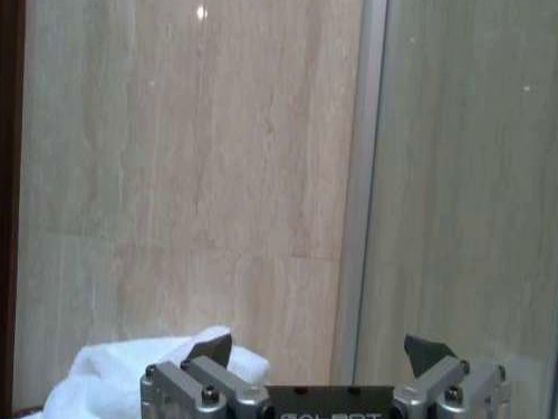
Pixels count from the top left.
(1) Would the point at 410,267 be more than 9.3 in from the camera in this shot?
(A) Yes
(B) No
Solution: (A)
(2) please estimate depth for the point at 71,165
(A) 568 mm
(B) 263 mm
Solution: (A)
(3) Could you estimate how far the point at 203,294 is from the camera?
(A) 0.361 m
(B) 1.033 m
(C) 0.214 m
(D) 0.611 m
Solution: (D)
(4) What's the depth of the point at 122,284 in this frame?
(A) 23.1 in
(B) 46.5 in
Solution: (A)
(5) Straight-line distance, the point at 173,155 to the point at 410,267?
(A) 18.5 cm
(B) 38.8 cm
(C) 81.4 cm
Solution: (B)
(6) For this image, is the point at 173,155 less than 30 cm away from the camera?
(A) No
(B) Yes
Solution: (A)
